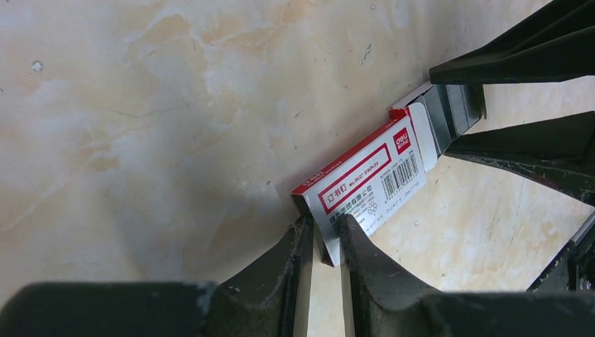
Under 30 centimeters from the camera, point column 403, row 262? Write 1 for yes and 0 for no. 1
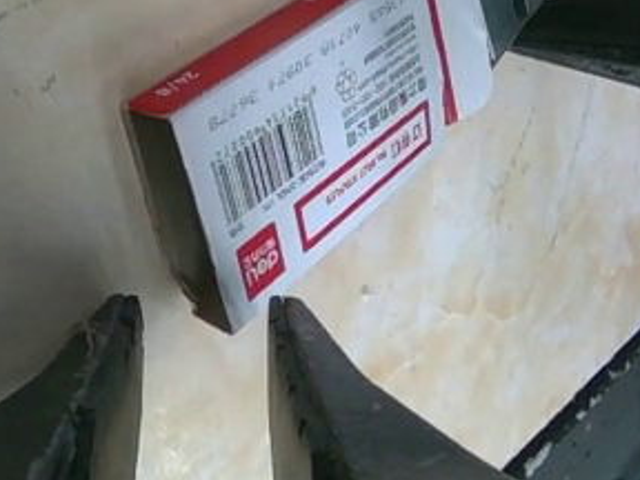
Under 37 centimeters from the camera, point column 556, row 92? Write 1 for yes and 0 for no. 1
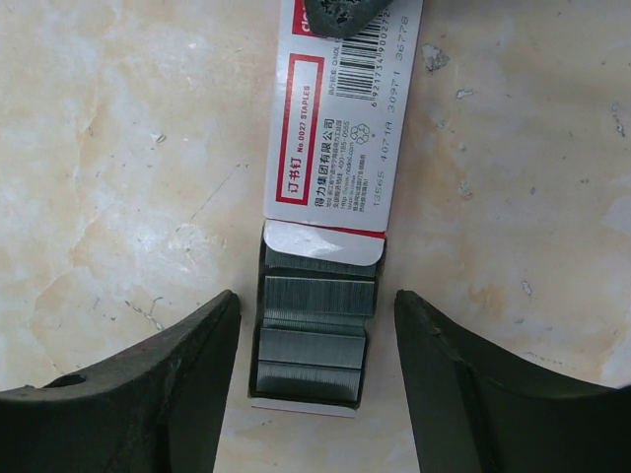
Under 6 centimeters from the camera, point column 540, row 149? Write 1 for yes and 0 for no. 0
